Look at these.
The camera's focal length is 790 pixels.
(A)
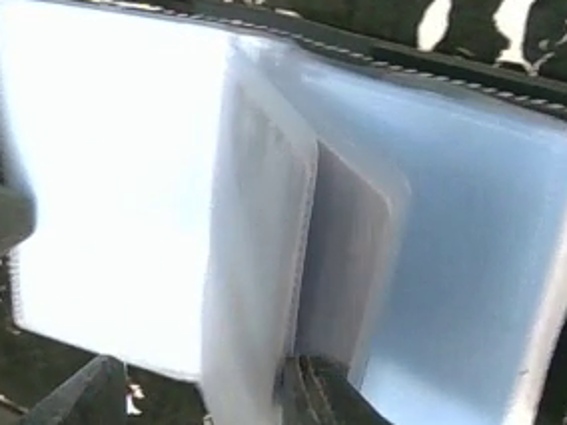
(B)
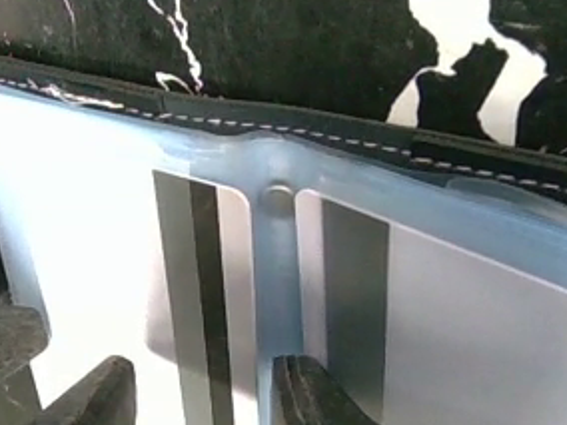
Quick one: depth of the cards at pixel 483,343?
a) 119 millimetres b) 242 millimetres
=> a
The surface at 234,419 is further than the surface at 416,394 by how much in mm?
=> 30 millimetres
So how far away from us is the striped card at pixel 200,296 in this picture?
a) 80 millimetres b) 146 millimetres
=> b
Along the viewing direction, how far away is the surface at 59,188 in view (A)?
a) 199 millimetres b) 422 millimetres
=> a
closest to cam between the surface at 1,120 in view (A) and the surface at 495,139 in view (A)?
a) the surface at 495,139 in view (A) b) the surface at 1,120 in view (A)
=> a
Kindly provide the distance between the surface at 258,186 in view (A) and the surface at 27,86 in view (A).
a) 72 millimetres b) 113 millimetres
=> a
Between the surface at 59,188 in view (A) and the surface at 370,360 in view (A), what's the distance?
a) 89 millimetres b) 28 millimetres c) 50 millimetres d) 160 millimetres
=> a
